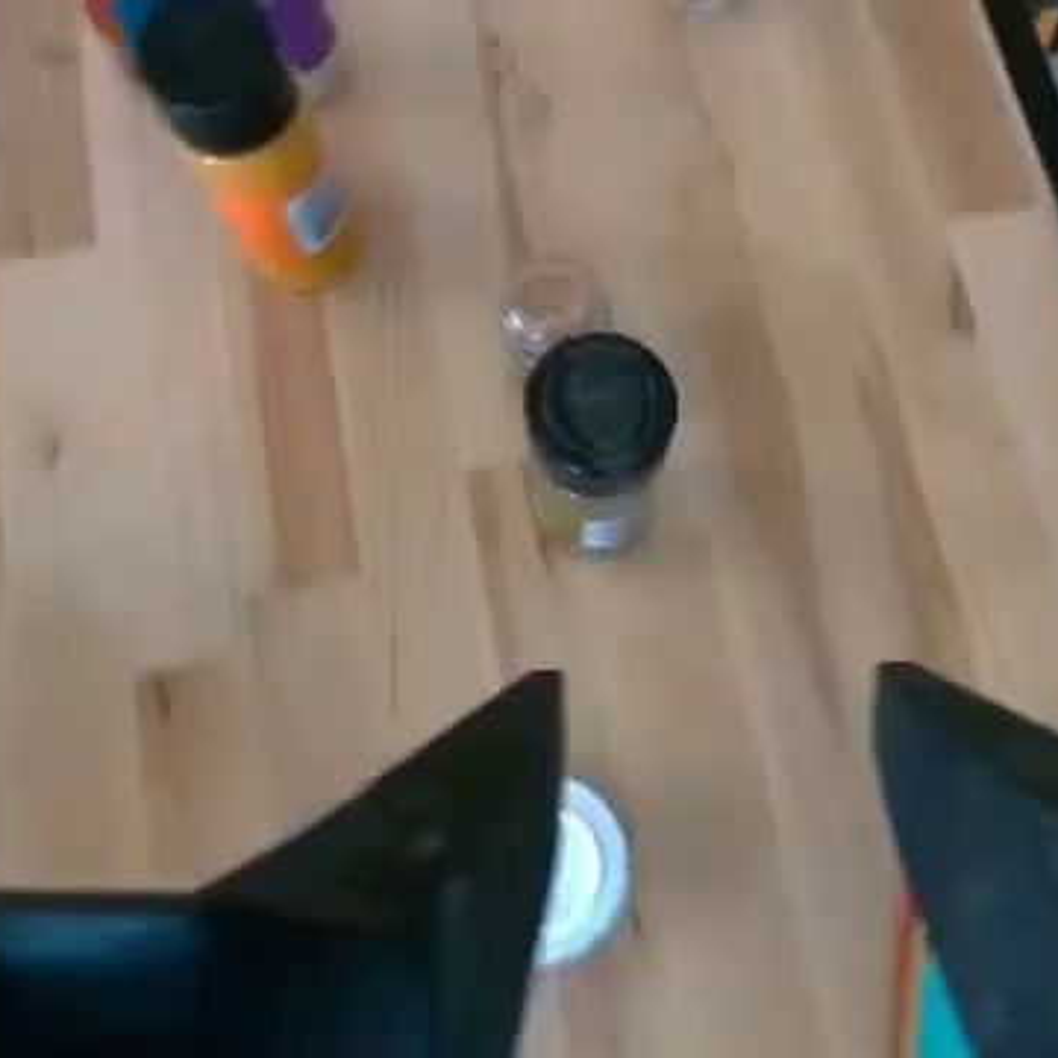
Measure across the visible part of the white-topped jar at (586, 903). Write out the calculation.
Real size ≈ 5.5 cm
Edges: (577, 962), (603, 799)
Size in the image = √((603 - 577)² + (962 - 799)²) = 165 px
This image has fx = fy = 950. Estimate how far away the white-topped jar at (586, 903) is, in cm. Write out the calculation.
Distance from the camera = focal length · real size / size in the image = 950 · 5.5 / 165 = 31.7 cm
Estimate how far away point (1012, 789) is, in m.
0.072
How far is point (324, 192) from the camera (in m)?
0.350
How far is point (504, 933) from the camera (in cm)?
7.4
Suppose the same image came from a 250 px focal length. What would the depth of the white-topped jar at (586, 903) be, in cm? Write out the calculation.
Distance from the camera = focal length · real size / size in the image = 250 · 5.5 / 165 = 8.3 cm
